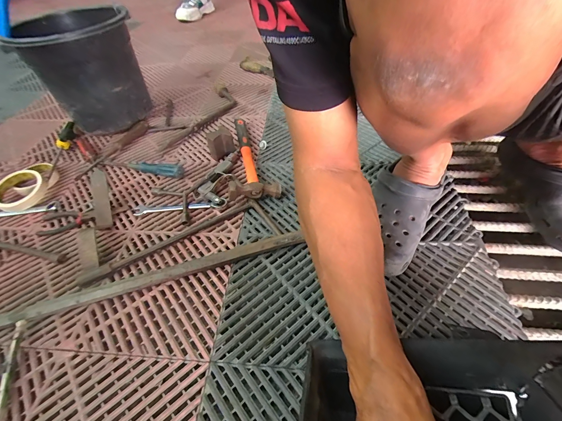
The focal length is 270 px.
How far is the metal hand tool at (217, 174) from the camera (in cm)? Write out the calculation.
Edge pixels: (237, 152), (202, 198)
Physical size across the line of sight ≈ 12.0 cm
Size in the image = √((237 − 202)² + (198 − 152)²) = 58 px
Distance from the camera = focal length × physical size / size in the image = 270 × 12.0 / 58 = 55.9 cm
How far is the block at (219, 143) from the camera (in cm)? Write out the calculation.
Edge pixels: (209, 132), (223, 158)
Physical size across the line of sight ≈ 6.5 cm
Size in the image = √((223 − 209)² + (158 − 132)²) = 30 px
Distance from the camera = focal length × physical size / size in the image = 270 × 6.5 / 30 = 58.5 cm
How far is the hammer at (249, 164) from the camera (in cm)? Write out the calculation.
Edge pixels: (235, 118), (235, 199)
Physical size across the line of sight ≈ 17.8 cm
Size in the image = 199 − 118 = 81 px
Distance from the camera = focal length × physical size / size in the image = 270 × 17.8 / 81 = 59.3 cm
